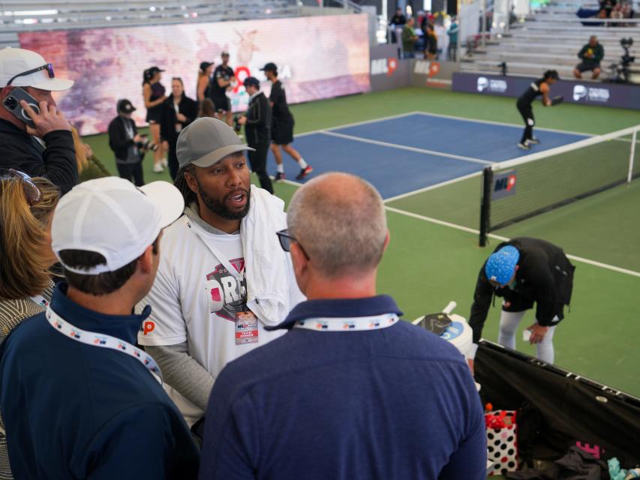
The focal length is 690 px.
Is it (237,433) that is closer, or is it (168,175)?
(237,433)

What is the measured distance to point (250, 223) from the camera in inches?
140

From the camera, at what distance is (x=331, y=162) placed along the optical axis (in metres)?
14.8

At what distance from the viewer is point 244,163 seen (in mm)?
3860

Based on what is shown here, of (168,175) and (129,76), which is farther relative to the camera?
(129,76)

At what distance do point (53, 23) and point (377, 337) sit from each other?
20.8 meters

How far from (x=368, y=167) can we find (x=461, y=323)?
9.44 metres

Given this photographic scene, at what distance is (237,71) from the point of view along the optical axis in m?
21.2

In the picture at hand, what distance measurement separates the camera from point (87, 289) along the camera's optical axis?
2176mm

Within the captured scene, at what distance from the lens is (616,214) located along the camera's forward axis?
36.0 feet

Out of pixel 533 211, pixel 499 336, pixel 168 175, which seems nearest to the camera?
pixel 499 336

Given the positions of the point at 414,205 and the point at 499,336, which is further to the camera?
the point at 414,205

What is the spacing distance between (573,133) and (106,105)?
40.7 ft

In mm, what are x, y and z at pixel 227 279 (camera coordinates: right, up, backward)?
(-463, -198, -3454)

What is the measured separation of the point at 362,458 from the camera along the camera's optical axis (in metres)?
1.96

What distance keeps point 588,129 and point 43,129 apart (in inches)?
617

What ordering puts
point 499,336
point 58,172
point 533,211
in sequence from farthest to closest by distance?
1. point 533,211
2. point 499,336
3. point 58,172

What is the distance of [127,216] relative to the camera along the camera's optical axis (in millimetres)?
2185

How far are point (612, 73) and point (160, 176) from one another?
14983 millimetres

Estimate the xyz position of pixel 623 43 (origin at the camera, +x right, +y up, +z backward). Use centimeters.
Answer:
(943, 611, -2127)

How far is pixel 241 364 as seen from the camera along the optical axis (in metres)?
1.93

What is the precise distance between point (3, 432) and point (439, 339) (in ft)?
6.88

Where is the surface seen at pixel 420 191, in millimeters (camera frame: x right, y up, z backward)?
(1829, 881, -12497)
